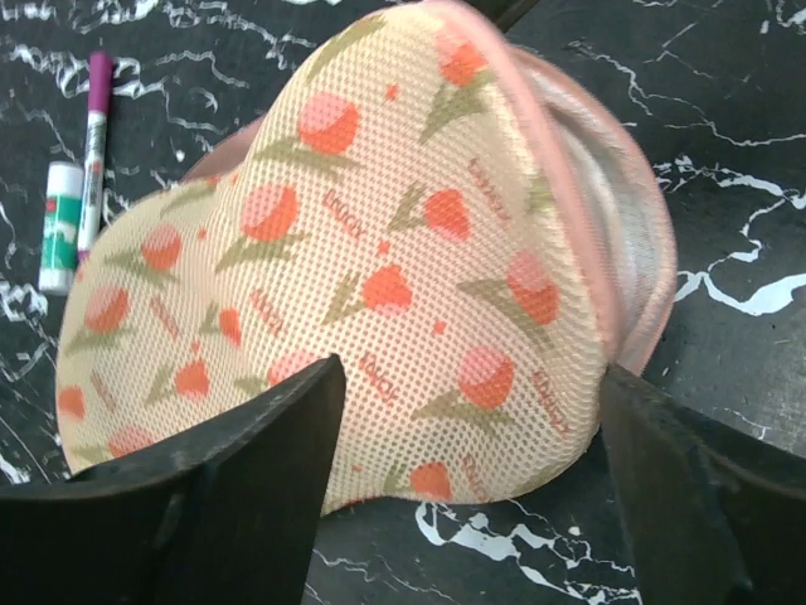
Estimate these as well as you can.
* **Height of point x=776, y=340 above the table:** 0 millimeters
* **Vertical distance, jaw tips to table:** 106 millimeters
